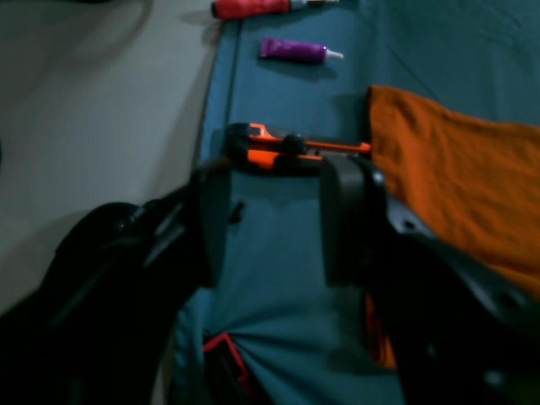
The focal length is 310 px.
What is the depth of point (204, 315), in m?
0.240
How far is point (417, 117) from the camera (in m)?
0.307
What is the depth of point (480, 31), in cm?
36.3
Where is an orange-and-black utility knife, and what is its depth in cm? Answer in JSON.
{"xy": [275, 149], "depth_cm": 27.6}
